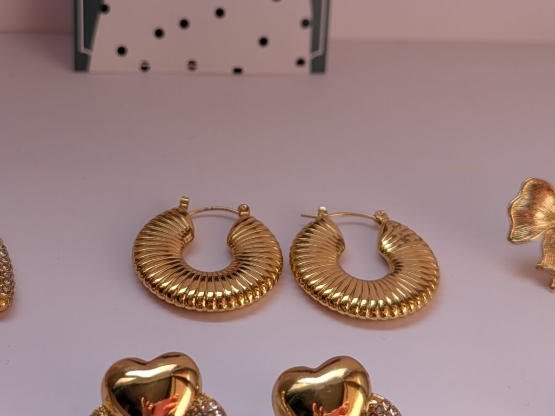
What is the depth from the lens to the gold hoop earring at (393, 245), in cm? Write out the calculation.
Edges: (289, 263), (438, 263)
Real size parallel to the image plane ≈ 3.4 cm
Apparent size = 438 - 289 = 149 px
Focal length ≈ 960 px
Distance from the camera = focal length · real size / apparent size = 960 · 3.4 / 149 = 21.9 cm
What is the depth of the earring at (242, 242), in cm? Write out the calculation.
Edges: (132, 254), (282, 254)
Real size parallel to the image plane ≈ 3.0 cm
Apparent size = 282 - 132 = 150 px
Distance from the camera = focal length · real size / apparent size = 960 · 3.0 / 150 = 19.2 cm
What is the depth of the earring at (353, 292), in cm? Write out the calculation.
Edges: (290, 263), (438, 263)
Real size parallel to the image plane ≈ 3.4 cm
Apparent size = 438 - 290 = 148 px
Distance from the camera = focal length · real size / apparent size = 960 · 3.4 / 148 = 22.1 cm
